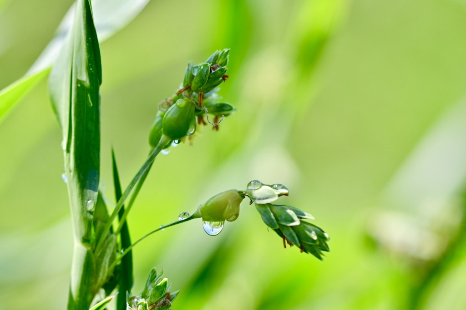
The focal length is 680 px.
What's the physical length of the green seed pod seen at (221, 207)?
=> about 1.0 cm
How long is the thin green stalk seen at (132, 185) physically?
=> about 2.8 cm
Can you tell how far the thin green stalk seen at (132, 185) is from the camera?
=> about 14.0 cm
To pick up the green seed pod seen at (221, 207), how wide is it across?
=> about 0.6 cm
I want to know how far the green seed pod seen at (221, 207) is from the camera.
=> about 14.5 cm
